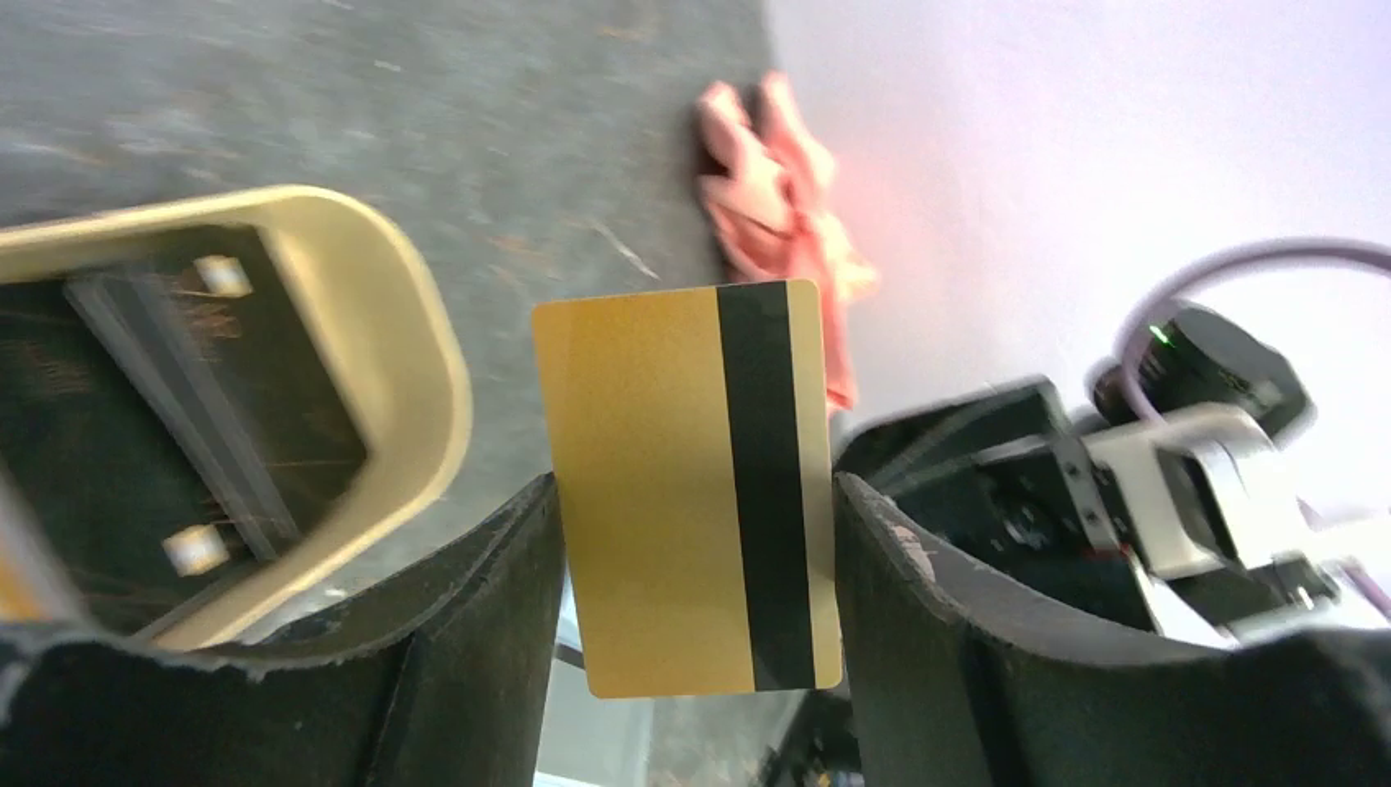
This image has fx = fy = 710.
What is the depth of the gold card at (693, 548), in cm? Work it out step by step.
Real size: about 8.3 cm
Edge pixels: (674, 291), (704, 693)
Size in pixels = sqrt((704 - 674)^2 + (693 - 291)^2) = 403 px
Depth = focal length * real size / size in pixels = 710 * 8.3 / 403 = 14.6 cm
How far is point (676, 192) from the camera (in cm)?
49.7
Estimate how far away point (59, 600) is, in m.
0.158
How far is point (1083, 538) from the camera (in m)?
0.285
